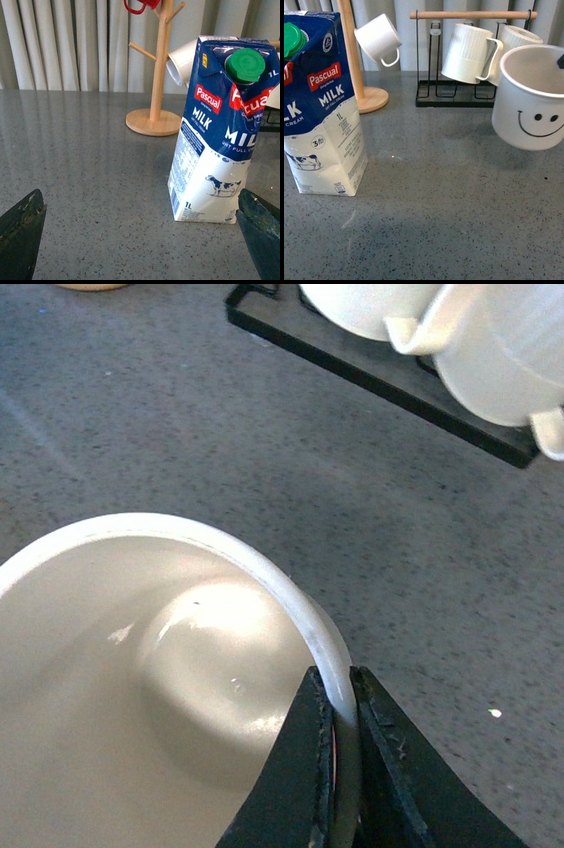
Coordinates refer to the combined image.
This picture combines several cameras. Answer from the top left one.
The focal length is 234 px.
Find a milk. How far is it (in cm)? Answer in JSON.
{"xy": [221, 128], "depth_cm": 20.9}
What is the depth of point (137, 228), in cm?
27.1
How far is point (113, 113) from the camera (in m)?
0.57
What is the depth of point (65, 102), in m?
0.63
